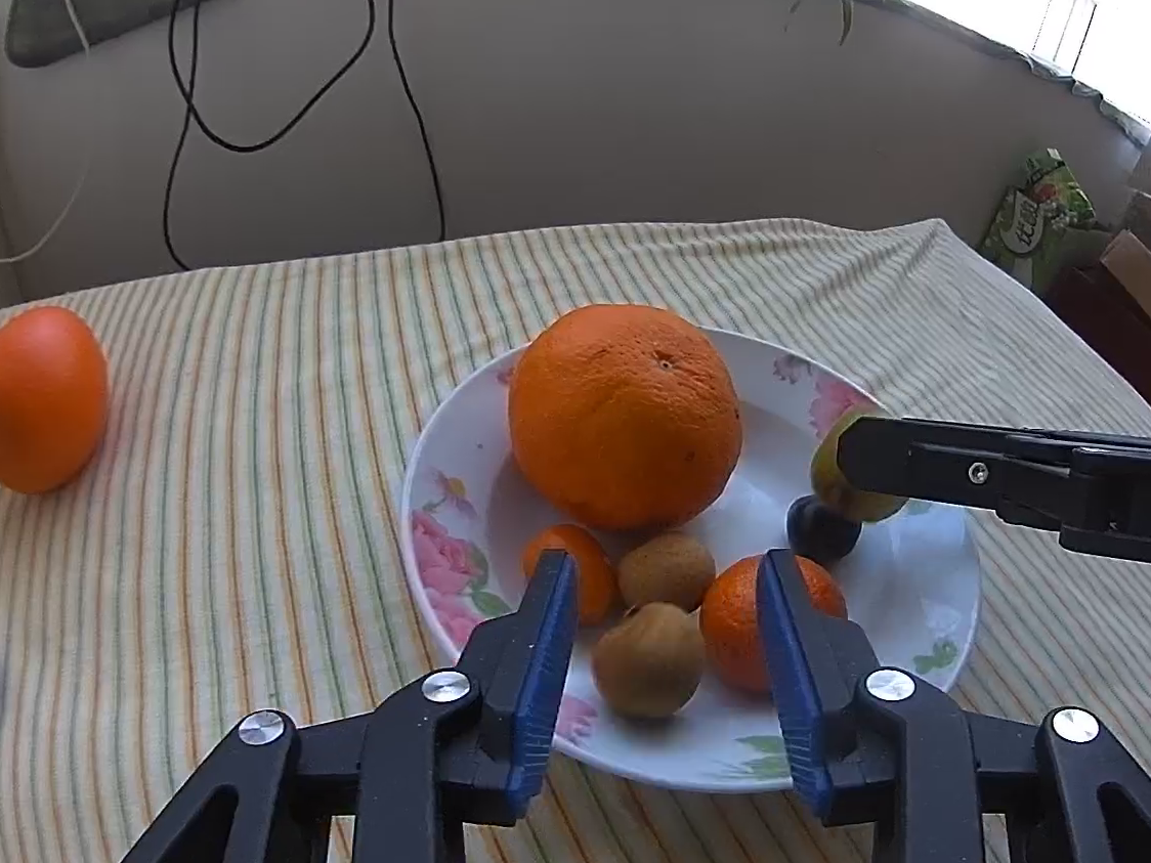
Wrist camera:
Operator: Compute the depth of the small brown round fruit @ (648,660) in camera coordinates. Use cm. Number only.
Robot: 13.7
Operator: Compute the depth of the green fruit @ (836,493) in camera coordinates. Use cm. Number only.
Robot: 17.4
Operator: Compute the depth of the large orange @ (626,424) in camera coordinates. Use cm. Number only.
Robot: 16.4
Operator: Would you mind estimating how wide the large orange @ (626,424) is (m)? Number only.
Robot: 0.067
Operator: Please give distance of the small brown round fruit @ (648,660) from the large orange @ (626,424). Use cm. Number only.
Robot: 6.1
